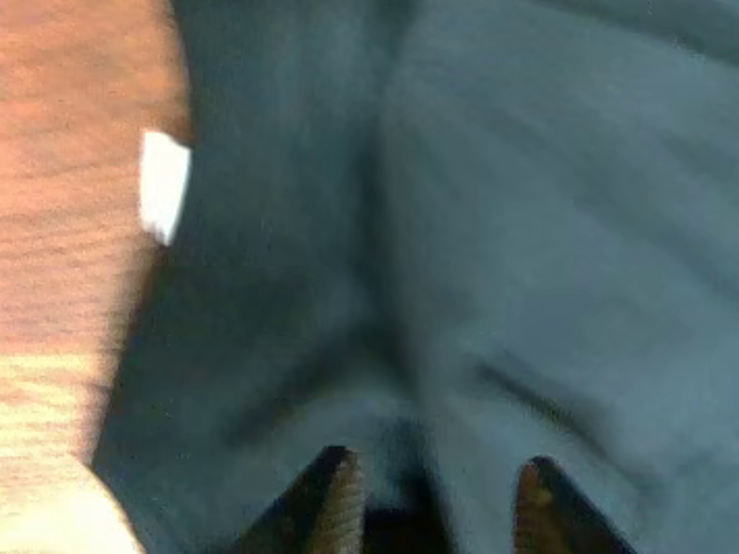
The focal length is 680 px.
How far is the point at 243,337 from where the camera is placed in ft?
0.645

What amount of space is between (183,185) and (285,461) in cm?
8.3

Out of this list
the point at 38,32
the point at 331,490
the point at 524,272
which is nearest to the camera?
the point at 331,490

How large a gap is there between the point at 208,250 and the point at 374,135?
0.178 feet

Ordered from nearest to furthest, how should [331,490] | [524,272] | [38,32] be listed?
1. [331,490]
2. [38,32]
3. [524,272]

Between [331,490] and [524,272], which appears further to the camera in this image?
[524,272]

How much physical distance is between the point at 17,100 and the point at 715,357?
207 mm

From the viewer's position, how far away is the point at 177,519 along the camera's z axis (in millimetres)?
227

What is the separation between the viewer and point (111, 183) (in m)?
0.177

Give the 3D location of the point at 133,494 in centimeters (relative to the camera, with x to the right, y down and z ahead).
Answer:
(-7.2, 6.7, 22.2)

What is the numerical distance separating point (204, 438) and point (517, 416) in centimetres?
9.5

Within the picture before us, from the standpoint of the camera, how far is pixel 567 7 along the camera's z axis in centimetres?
16.3

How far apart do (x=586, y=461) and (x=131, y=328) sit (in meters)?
0.139

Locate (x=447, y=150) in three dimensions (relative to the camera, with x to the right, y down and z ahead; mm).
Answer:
(21, -34, 178)

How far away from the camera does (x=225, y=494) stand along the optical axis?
22.2 centimetres

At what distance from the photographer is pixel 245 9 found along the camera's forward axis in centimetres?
16.0

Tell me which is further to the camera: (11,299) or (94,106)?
(11,299)

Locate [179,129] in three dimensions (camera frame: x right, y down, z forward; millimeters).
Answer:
(-47, -37, 172)

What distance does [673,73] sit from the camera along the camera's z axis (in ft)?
0.566

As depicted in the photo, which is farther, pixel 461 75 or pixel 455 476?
pixel 455 476

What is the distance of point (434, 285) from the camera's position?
0.187 m

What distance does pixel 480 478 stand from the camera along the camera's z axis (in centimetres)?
19.4

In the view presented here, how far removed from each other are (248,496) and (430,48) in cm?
14.7
